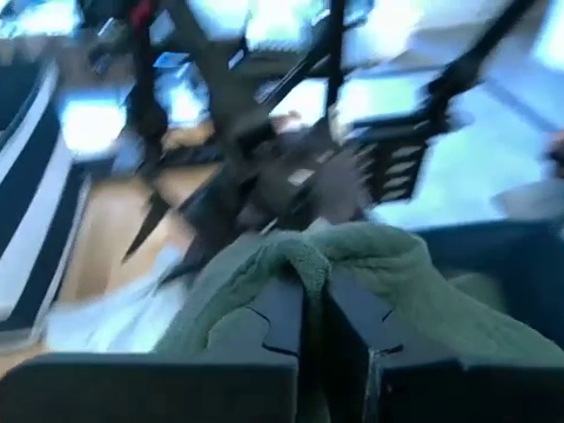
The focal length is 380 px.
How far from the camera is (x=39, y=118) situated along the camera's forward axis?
0.51 meters

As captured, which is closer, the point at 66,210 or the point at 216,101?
the point at 216,101

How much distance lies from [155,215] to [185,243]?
0.664 feet

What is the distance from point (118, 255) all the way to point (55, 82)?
0.29 m

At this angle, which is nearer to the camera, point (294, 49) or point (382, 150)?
point (382, 150)

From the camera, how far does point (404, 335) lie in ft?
0.21

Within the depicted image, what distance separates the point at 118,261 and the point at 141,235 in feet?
0.66

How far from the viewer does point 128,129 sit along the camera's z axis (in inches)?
27.40

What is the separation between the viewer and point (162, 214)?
1.494ft

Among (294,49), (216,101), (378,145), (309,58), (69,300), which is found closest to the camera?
(216,101)

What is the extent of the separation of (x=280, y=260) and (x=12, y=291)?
0.49 metres

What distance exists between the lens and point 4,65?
56.4 centimetres

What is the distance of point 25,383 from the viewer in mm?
33

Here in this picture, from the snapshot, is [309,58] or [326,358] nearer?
[326,358]

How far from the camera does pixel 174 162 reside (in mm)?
792

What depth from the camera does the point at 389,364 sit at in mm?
54

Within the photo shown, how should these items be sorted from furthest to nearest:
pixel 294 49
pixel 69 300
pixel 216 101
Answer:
pixel 294 49, pixel 69 300, pixel 216 101

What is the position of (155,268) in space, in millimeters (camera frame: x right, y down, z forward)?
(-186, 84, 547)

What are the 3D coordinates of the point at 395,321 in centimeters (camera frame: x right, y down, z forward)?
(2.1, 2.0, 7.0)

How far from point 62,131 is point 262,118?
15.09 inches

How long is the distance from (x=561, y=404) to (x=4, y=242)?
1.735 ft

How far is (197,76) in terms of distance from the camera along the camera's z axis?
43.4cm

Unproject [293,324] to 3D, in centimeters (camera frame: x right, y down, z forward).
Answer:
(0.2, 2.0, 6.8)
